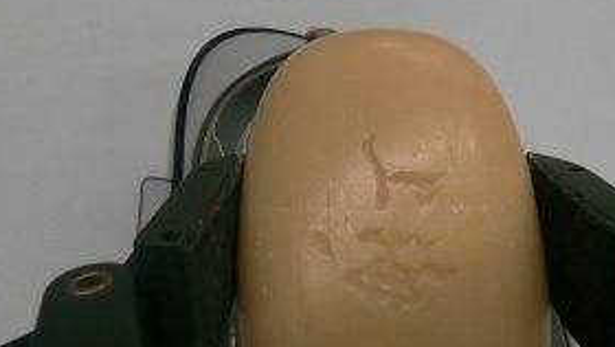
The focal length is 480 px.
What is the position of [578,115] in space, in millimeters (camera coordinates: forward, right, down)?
(186, 110, -24)

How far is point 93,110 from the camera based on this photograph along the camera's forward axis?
7.03 inches

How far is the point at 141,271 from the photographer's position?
2.73 inches

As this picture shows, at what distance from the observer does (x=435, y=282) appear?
0.074 meters

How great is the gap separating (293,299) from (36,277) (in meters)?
0.112

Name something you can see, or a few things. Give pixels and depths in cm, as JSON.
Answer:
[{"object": "dish", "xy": [211, 99], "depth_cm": 12.2}, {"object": "soap", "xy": [389, 236], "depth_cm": 7.7}]

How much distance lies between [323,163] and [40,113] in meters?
0.140

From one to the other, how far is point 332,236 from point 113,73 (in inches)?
5.62

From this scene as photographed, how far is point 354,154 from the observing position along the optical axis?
0.269 feet

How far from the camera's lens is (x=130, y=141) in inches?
6.83

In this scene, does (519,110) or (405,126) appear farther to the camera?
(519,110)

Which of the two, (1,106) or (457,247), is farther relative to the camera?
(1,106)

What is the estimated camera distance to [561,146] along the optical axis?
179mm

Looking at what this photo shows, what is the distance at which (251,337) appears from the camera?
0.079 m

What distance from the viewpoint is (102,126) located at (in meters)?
0.176

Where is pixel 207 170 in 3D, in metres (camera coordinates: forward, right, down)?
(0.093, -0.019, -0.001)

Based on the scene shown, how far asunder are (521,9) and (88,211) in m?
0.197
